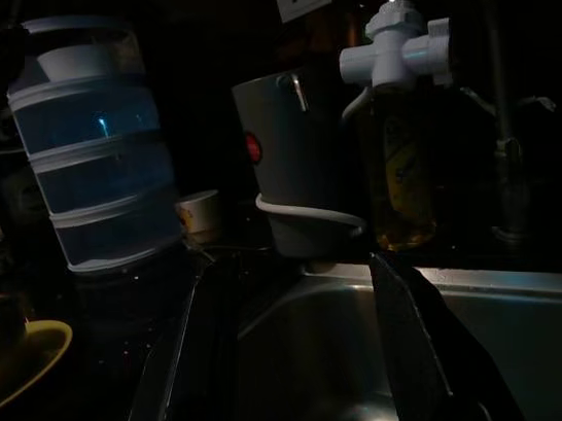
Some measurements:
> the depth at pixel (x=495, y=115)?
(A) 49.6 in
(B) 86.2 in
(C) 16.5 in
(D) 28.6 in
(C)
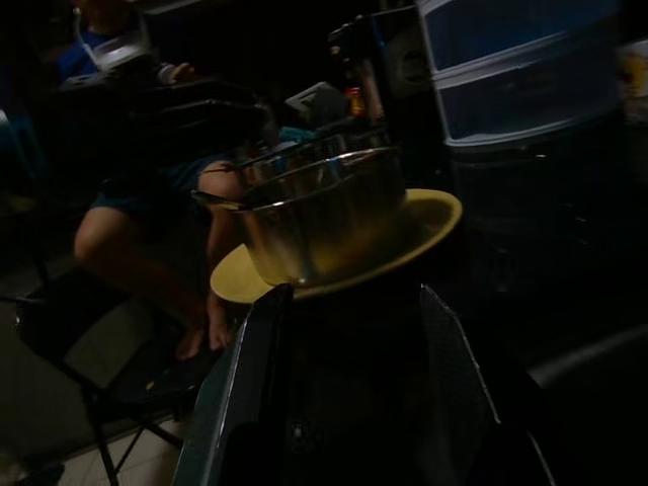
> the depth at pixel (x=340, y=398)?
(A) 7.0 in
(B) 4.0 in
(A)
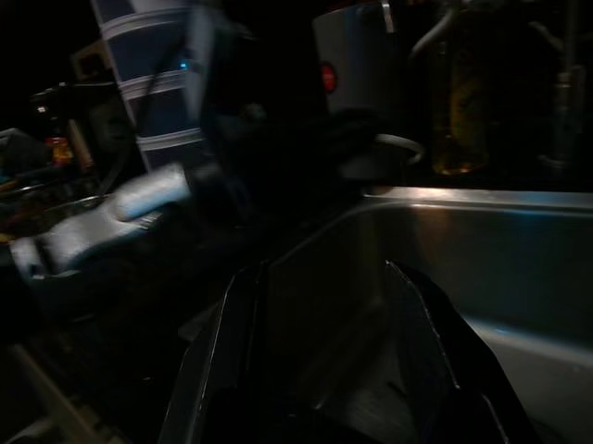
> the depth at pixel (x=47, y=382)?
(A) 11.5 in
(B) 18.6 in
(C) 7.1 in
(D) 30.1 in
(A)
